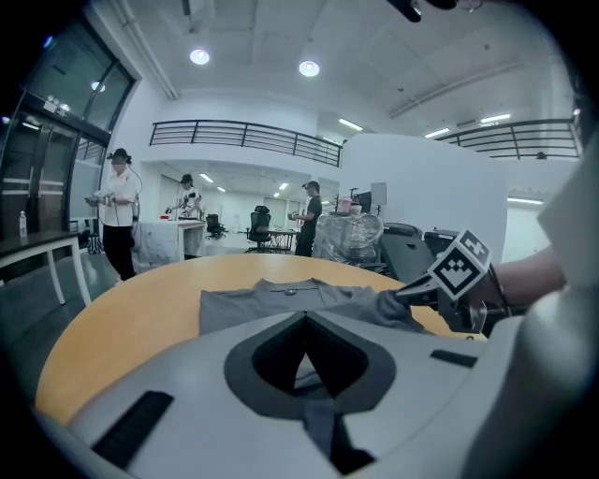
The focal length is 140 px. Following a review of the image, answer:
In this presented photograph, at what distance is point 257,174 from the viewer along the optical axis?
173.74 inches

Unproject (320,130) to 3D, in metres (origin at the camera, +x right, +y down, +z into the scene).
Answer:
(0.775, -4.770, 5.159)

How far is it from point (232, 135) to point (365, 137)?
366.9cm

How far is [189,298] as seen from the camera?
0.878 feet

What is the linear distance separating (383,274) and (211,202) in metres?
8.100

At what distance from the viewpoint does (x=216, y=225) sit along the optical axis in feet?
20.812

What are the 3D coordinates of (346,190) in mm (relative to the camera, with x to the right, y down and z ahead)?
(1250, -1438, 3780)

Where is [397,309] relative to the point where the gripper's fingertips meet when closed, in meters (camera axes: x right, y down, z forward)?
(0.183, 0.084, 0.128)

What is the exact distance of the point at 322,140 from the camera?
3.968 m

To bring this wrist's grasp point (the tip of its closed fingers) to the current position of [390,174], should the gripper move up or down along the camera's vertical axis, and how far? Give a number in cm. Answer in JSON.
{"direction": "up", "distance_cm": 135.9}

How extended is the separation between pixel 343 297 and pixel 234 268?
0.401m

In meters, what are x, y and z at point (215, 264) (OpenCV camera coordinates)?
(-0.341, 0.091, 0.503)

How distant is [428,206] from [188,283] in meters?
2.671

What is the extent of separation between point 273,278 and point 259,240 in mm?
2983

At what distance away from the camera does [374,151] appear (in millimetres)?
2727

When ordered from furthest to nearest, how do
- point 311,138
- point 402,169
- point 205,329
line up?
point 311,138
point 402,169
point 205,329

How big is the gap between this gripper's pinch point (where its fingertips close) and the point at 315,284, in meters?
0.339

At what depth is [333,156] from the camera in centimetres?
431.0

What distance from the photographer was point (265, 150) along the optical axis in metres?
3.517

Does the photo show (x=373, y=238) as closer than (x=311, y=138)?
Yes

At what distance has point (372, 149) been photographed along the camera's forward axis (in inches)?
110.82

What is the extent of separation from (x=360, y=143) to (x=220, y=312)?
440.2cm

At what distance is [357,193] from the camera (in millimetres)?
3420

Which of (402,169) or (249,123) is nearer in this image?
(402,169)

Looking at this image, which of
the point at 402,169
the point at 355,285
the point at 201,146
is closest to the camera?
the point at 355,285

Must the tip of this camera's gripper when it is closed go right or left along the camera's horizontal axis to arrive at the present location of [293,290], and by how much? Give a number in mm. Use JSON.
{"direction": "left", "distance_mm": 34}

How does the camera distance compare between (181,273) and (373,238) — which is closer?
(181,273)
